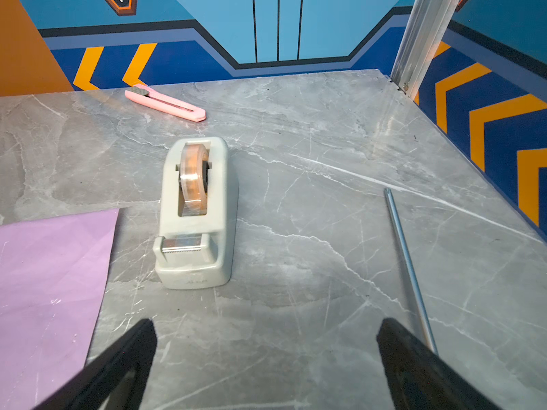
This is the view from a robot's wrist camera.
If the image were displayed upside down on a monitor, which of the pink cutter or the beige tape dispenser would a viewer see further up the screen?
the beige tape dispenser
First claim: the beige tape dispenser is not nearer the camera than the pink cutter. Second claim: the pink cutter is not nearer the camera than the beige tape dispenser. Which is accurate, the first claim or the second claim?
the second claim
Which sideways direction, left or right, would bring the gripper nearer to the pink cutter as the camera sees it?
left
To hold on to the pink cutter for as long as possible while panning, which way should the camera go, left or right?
left
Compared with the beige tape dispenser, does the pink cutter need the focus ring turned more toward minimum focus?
no
